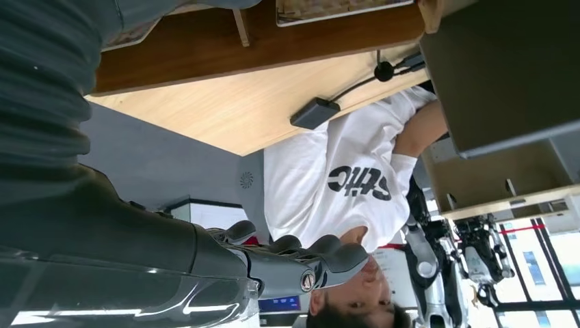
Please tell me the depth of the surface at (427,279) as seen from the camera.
About 4.4 ft
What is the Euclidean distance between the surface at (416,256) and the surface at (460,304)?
About 0.9 ft
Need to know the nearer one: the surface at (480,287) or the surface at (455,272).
The surface at (455,272)
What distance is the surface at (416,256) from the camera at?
About 4.5 ft
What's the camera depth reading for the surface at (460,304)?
About 4.4 ft
